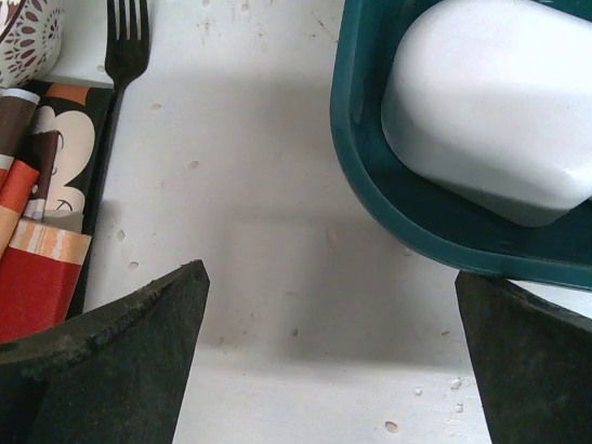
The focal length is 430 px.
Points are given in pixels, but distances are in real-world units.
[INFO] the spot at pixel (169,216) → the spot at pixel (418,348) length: 121 millimetres
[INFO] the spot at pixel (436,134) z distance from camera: 152 millimetres
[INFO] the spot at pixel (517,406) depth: 98 millimetres
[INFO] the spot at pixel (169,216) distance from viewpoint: 193 millimetres
